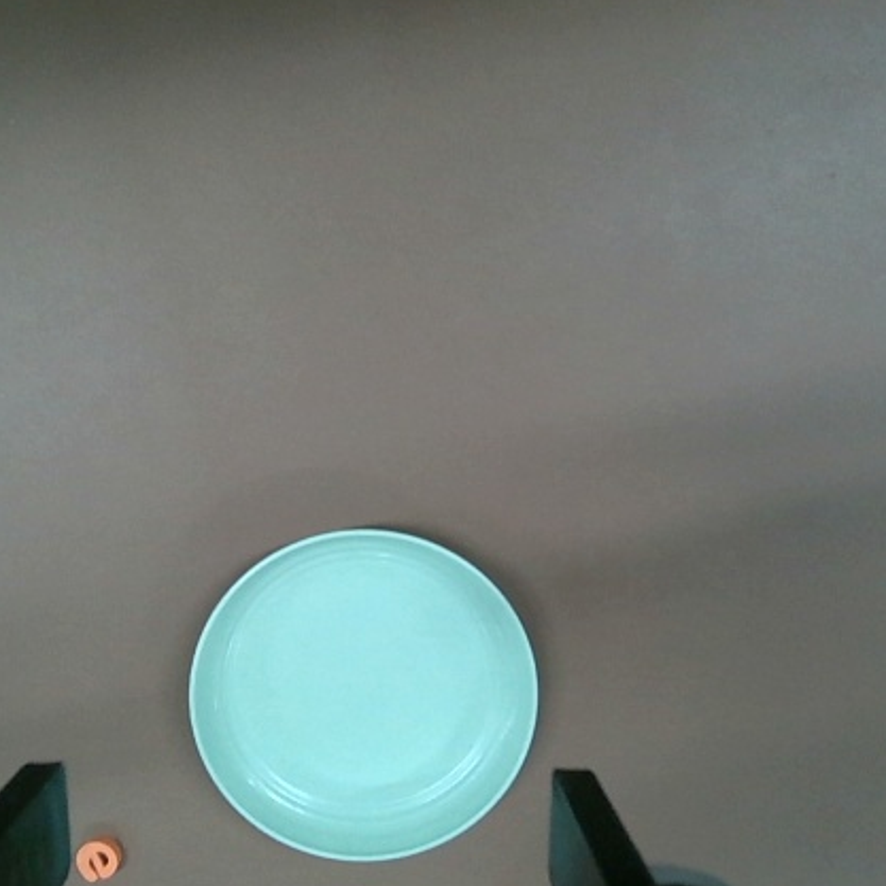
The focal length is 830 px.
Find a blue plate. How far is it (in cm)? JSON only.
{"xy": [362, 674], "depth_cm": 48.5}
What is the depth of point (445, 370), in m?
0.462
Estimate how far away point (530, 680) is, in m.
0.465
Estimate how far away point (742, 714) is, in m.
0.491
